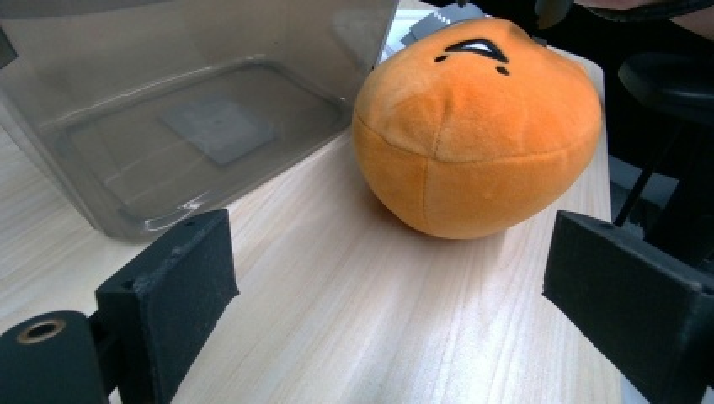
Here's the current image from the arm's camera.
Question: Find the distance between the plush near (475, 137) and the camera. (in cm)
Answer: 14.5 centimeters

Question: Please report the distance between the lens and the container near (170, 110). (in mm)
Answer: 146 millimeters

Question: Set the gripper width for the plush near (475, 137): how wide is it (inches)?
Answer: 4.5 inches

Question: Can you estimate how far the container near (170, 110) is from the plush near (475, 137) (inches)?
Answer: 4.8 inches

